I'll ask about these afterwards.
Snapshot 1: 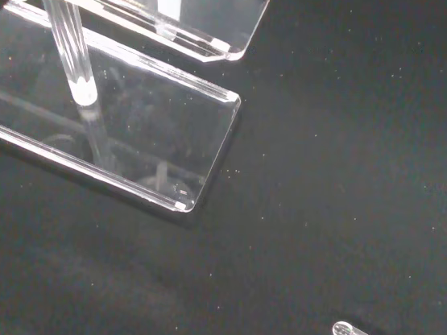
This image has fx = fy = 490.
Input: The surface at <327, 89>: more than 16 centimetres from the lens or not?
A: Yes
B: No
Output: A
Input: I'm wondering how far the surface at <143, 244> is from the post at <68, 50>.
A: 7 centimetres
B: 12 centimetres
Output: B
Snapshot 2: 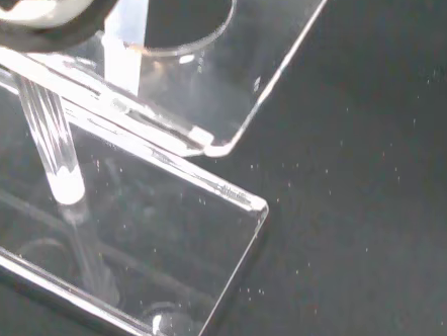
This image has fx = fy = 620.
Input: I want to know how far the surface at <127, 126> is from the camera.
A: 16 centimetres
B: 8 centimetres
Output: A
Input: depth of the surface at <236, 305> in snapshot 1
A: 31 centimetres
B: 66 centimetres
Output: A
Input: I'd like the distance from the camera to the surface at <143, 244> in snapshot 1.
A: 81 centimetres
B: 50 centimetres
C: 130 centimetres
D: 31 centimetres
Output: D
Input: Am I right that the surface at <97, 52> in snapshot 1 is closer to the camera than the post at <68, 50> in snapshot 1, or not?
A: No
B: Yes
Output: A
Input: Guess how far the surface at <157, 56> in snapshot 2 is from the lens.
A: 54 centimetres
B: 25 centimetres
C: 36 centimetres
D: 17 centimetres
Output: D
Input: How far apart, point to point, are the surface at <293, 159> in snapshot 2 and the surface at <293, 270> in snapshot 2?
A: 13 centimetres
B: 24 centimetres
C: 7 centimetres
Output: C
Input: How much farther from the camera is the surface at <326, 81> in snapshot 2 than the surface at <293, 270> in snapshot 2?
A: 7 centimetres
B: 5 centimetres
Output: A
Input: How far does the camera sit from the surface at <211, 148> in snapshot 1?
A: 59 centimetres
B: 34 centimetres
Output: B
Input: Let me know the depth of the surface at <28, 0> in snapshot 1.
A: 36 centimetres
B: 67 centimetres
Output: A
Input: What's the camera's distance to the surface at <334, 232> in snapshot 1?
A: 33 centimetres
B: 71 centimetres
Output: A
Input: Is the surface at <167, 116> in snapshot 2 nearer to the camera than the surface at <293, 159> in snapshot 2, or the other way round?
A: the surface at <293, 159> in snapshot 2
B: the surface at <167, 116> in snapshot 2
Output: B
